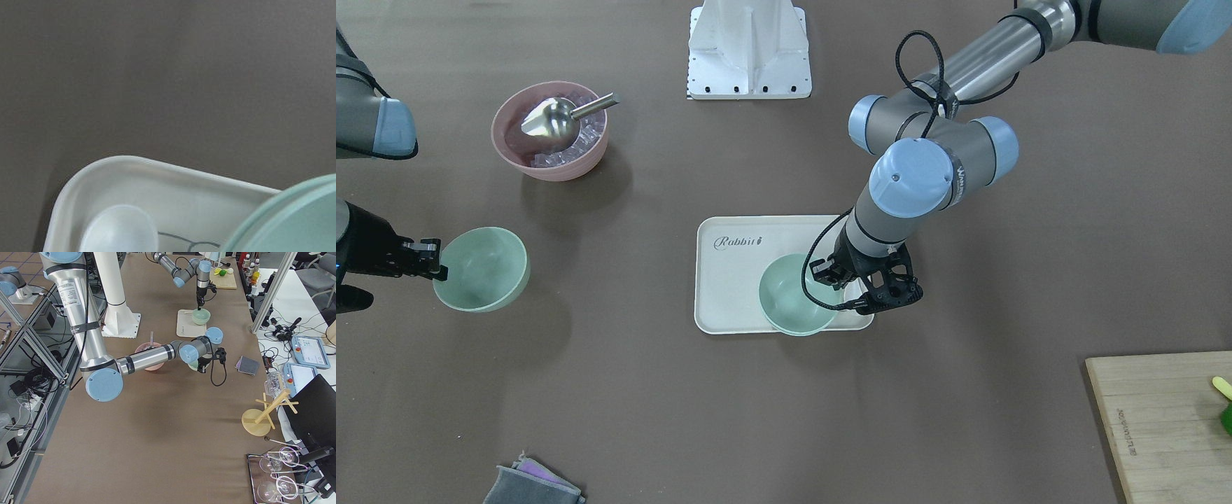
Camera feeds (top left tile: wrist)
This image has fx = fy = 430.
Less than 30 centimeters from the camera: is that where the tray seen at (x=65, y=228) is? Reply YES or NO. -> YES
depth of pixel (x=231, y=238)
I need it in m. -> It's roughly 0.202 meters from the lens.
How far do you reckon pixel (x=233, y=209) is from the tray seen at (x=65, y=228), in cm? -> Straight line: 8.5 centimeters.
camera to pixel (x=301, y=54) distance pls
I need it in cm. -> 22.4 centimeters.
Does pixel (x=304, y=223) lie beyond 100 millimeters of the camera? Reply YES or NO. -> YES
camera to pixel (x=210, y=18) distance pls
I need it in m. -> 0.219 meters, roughly.
